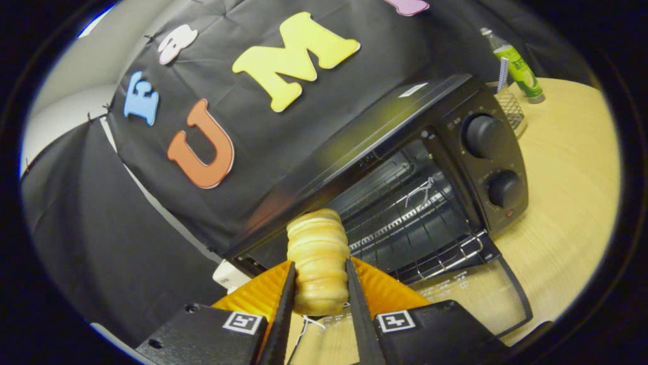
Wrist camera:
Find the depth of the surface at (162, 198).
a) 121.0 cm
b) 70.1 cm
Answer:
b
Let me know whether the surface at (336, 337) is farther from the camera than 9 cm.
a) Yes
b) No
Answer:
a
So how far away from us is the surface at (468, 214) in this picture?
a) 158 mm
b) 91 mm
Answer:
a
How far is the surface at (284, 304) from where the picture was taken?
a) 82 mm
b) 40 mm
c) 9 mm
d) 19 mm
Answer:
a
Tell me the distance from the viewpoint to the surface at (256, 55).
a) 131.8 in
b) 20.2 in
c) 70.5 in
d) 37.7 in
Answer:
b
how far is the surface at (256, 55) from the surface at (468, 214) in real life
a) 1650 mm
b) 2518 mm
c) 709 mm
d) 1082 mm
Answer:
c
